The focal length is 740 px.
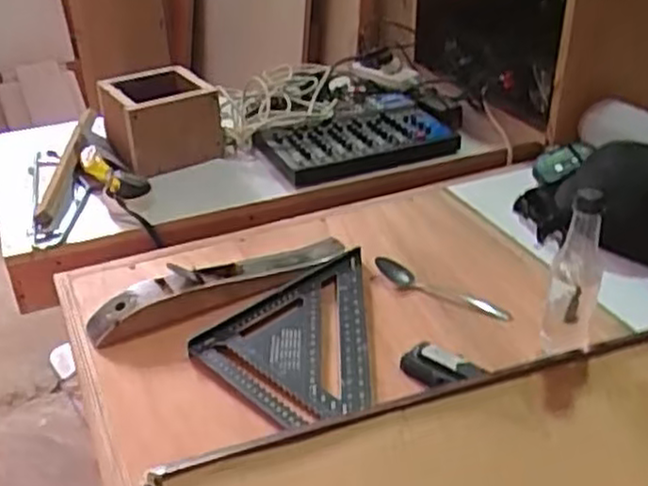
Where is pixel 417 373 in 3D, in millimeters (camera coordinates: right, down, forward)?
(106, 148, 839)

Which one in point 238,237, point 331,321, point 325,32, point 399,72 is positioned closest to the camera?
point 331,321

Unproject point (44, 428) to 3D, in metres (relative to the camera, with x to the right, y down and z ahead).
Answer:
(-0.719, 0.476, 1.893)

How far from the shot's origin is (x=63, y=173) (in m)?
1.326

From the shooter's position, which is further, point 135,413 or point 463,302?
point 463,302

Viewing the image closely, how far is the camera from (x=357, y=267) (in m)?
1.029

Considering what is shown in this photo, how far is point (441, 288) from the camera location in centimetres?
101.2

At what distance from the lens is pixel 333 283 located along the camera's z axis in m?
1.004

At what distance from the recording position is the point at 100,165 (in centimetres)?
127.2

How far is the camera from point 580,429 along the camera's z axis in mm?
764

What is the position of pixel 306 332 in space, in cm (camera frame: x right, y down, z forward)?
(-2.1, 11.0, 90.5)

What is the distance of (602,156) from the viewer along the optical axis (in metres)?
1.089

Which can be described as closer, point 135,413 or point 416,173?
point 135,413

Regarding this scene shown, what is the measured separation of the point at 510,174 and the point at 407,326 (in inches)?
19.56

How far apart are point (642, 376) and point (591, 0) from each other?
694mm

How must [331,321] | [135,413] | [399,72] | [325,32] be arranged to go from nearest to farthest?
[135,413], [331,321], [399,72], [325,32]

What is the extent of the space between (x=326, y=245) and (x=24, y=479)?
1092 millimetres

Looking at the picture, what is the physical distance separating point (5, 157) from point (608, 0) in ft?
3.641

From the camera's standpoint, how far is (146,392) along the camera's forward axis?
2.767ft

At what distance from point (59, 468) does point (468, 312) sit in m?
1.190

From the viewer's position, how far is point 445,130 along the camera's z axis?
136.7 centimetres

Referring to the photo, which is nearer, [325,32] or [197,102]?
[197,102]

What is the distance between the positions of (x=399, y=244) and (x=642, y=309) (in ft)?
1.085
